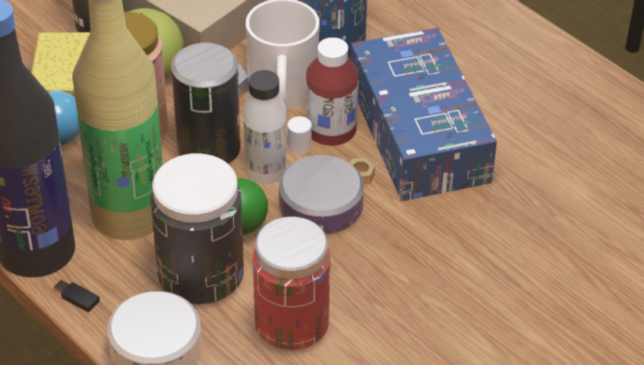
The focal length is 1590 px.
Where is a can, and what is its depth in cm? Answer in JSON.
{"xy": [155, 331], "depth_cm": 145.1}
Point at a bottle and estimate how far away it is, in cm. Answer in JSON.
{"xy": [332, 94], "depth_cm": 162.0}
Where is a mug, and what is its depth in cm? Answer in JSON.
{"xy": [283, 58], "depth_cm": 165.0}
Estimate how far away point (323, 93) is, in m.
1.620
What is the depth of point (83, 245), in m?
1.570
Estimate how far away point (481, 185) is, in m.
1.632
